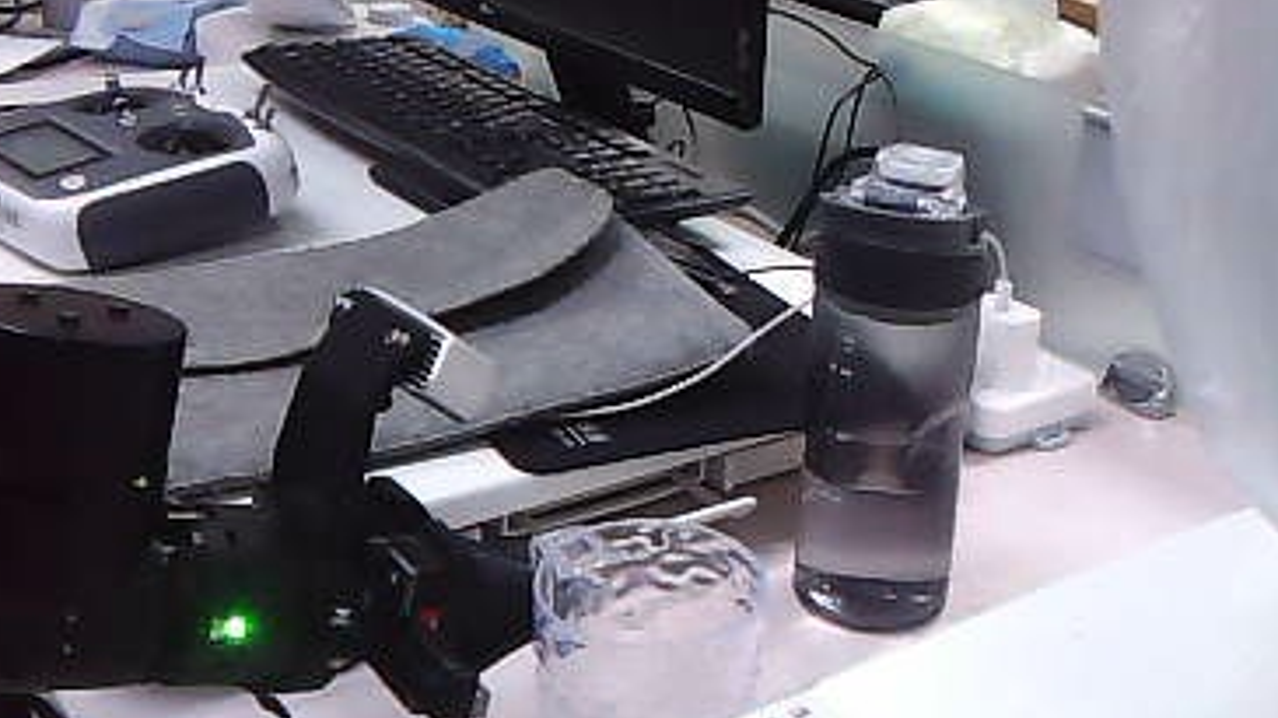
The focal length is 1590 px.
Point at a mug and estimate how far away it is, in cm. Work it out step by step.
Position in the image: (639, 653)
Edge pixels: (540, 686), (754, 686)
Apparent size = 754 - 540 = 214 px
Physical size ~ 7.0 cm
Depth = focal length * physical size / apparent size = 1590 * 7.0 / 214 = 52.0 cm
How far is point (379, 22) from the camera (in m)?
1.373
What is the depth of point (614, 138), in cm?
103.1
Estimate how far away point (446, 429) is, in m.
0.681
